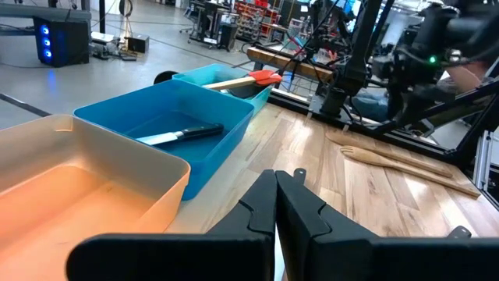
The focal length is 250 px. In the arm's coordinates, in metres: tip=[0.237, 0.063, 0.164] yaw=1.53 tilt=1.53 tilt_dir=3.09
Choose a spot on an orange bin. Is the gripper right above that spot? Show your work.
Orange bin: pixel (70, 179)
Where the gripper would land: below the image
Error right in the image ≈ -0.201 m
Error up in the image ≈ 0.168 m
Image right, in the arm's axes = (cos(yaw), sin(yaw)) = (cos(1.53), sin(1.53)) = (0.041, 0.999)
Image up, in the arm's axes = (-sin(yaw), cos(yaw)) = (-0.999, 0.041)
Move = error right × image right + error up × image up = -0.201 × (0.041, 0.999) + 0.168 × (-0.999, 0.041) = (-0.176, -0.194) m
New position = tip + move = (0.237, 0.063) + (-0.176, -0.194) = (0.061, -0.131) m
Distance to move = √((-0.176)² + (-0.194)²) = 0.262 m
Lined up (within 0.02 m)? 0.262 ≥ 0.02, so no
